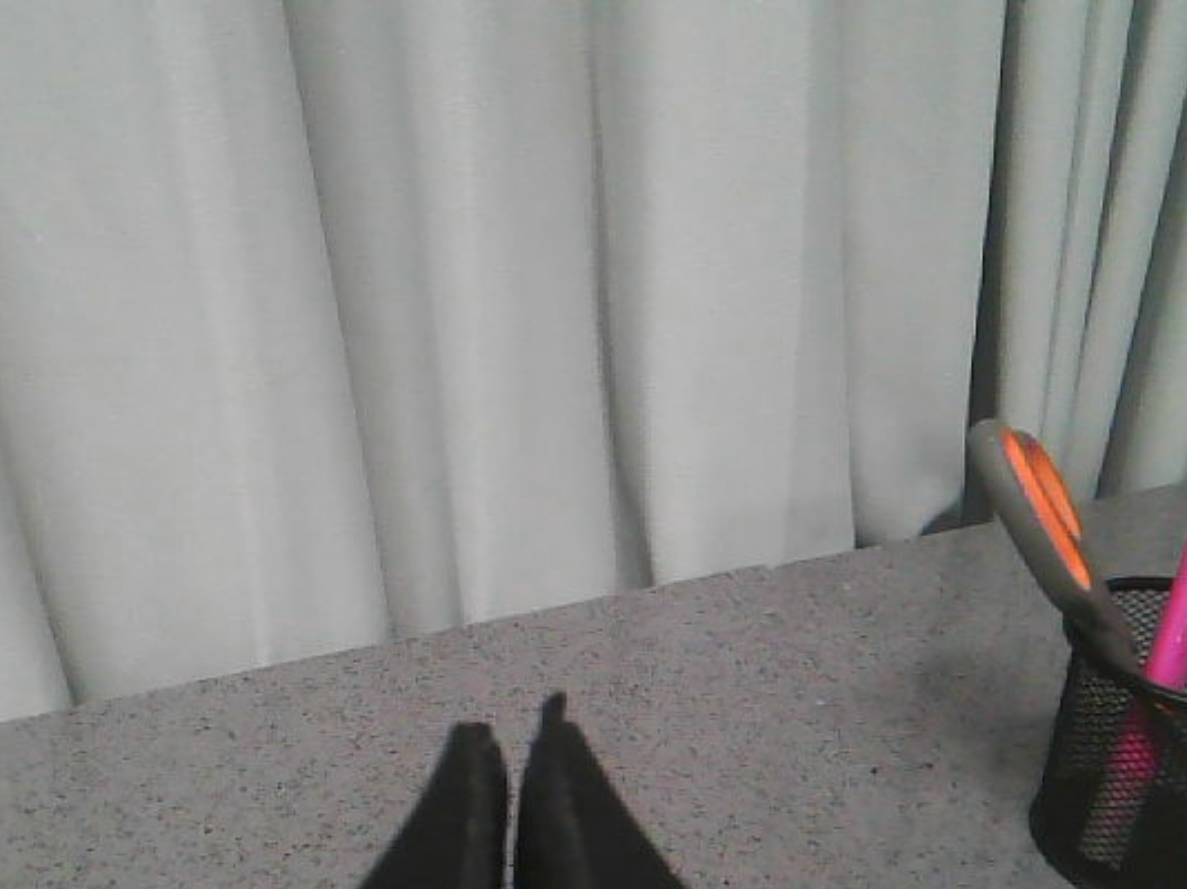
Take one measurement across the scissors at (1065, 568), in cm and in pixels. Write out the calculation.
Real size ~ 9.3 cm
Opposite edges: (991, 418), (1114, 665)
Size in the image = sqrt((1114 - 991)**2 + (665 - 418)**2) = 276 px
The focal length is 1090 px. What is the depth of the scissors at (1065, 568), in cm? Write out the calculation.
Distance = focal length * real size / size in the image = 1090 * 9.3 / 276 = 36.7 cm
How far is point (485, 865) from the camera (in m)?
0.08
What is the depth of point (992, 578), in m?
0.61
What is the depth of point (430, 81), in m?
0.48
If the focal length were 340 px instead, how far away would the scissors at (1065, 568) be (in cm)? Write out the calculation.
Distance = focal length * real size / size in the image = 340 * 9.3 / 276 = 11.5 cm
